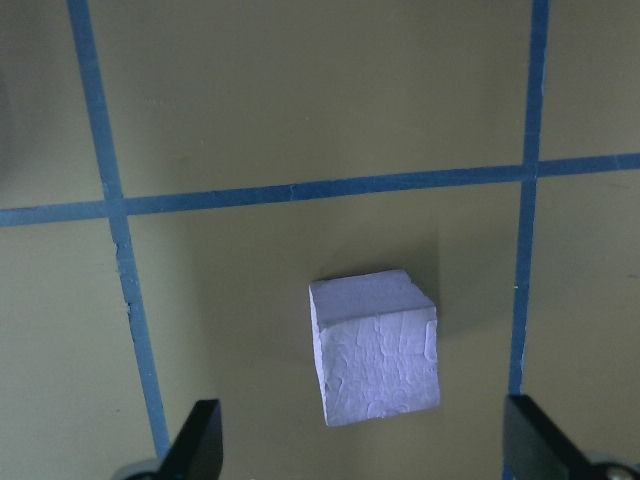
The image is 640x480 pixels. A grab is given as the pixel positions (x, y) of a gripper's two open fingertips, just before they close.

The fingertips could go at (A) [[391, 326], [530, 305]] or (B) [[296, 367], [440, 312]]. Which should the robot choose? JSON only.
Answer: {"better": "B", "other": "finger_hits_object"}

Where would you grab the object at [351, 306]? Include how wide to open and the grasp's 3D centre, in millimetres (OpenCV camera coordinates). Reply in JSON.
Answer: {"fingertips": [[296, 348], [439, 330]], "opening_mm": 82, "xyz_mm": [24, 58, 261]}

